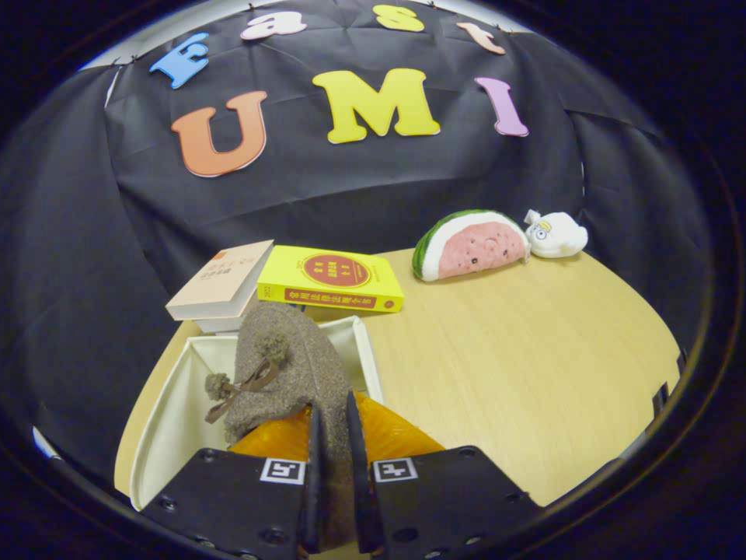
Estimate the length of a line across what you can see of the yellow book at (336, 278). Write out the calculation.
Physical size: about 26.0 cm
Edges: (261, 271), (398, 285)
Size in the image = sqrt((398 - 261)^2 + (285 - 271)^2) = 138 px
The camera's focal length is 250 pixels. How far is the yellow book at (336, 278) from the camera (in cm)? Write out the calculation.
Depth = focal length * physical size / size in the image = 250 * 26.0 / 138 = 47.1 cm
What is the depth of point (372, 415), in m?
0.111
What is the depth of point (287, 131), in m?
0.598
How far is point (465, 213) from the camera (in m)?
0.497
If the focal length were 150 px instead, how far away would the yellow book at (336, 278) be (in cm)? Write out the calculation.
Depth = focal length * physical size / size in the image = 150 * 26.0 / 138 = 28.3 cm
